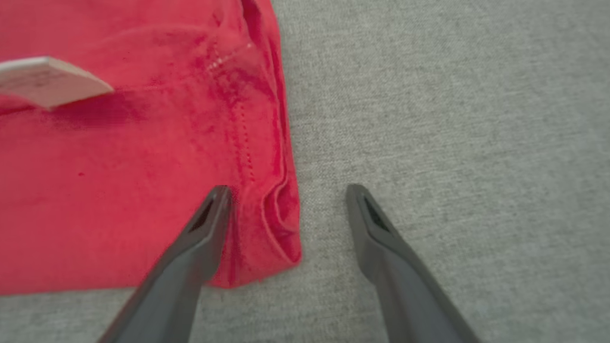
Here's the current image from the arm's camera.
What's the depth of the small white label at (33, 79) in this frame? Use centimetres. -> 8.0 cm
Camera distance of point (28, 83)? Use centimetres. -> 8.1 cm
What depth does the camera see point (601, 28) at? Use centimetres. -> 13.5 cm
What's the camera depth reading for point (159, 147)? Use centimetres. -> 10.7 cm
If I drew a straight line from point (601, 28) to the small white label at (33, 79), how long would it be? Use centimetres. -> 22.5 cm
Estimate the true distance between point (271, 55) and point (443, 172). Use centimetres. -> 7.8 cm
